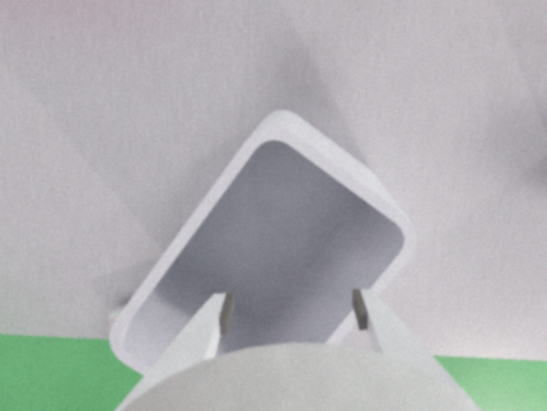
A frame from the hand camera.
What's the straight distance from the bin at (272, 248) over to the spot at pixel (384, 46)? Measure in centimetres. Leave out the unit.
12.9
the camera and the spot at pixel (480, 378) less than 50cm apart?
yes
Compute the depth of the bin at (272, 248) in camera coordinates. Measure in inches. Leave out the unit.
10.5
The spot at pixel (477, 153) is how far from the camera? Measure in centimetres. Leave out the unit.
24.9
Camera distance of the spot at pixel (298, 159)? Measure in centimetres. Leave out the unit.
25.2
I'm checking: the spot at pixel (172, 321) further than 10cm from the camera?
yes
